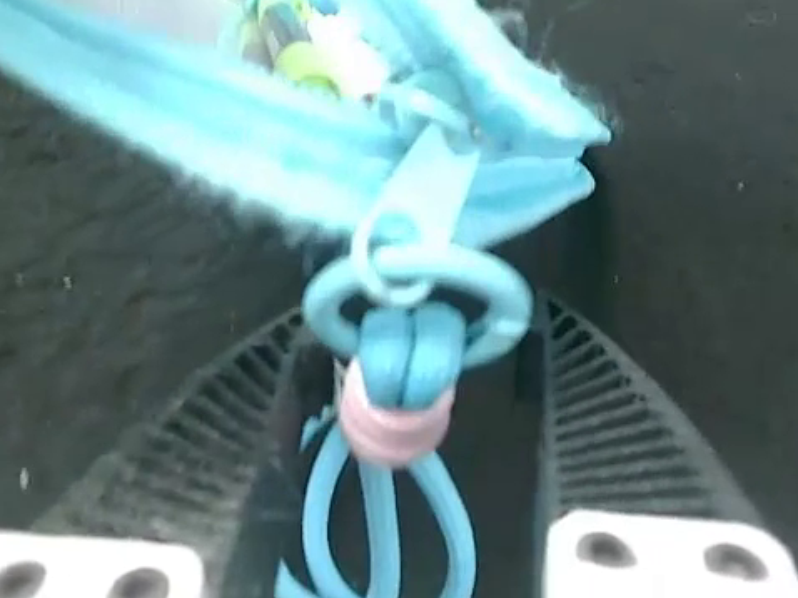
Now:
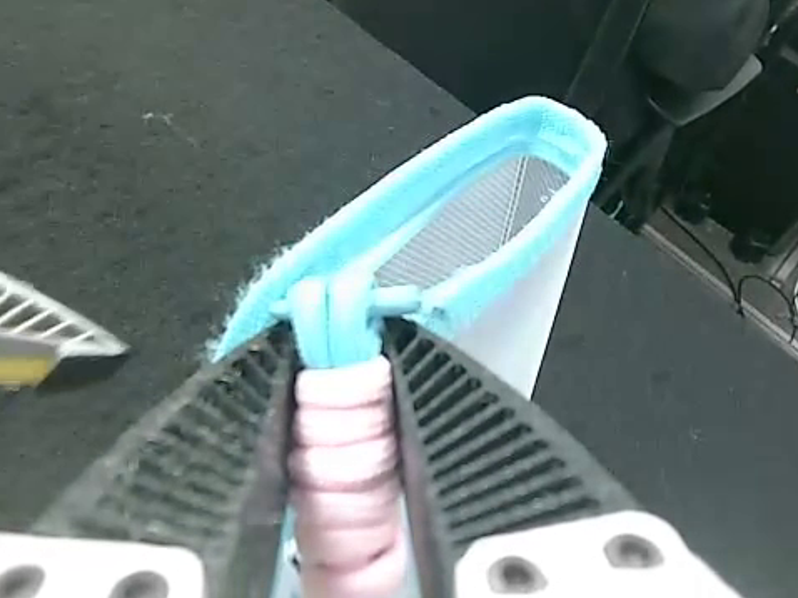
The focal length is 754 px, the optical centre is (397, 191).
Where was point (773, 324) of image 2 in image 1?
hidden
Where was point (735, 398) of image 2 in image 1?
out of view
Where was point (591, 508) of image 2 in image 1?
on the gripper
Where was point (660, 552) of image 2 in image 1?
on the gripper
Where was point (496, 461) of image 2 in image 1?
on the gripper
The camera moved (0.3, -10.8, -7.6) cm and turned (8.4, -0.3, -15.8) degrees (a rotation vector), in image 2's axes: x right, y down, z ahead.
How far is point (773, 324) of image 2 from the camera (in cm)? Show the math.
In image 1: hidden, so can't triangulate
Depth ≈ 160.0 cm
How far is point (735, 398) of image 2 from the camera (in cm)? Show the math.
In image 1: out of view, so can't triangulate
Depth ≈ 41.9 cm
